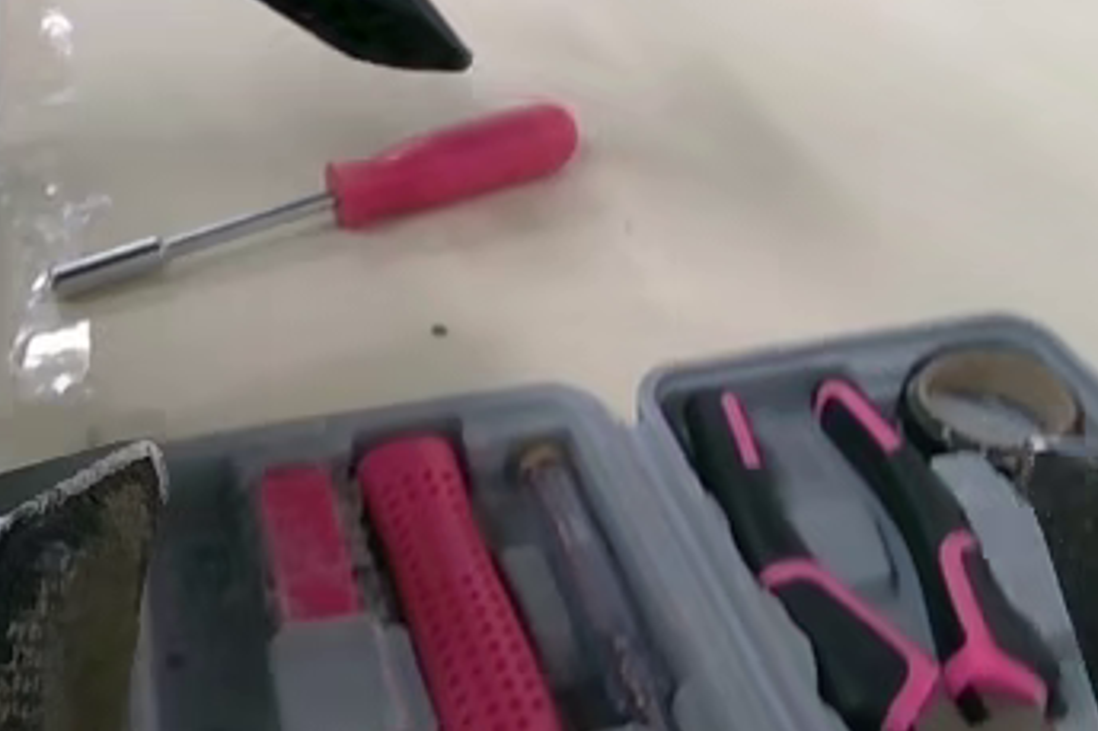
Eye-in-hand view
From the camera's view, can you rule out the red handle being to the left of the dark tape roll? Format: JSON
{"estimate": "no"}
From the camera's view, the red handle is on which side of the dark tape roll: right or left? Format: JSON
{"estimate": "left"}
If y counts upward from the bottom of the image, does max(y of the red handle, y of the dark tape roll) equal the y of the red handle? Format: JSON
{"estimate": "yes"}
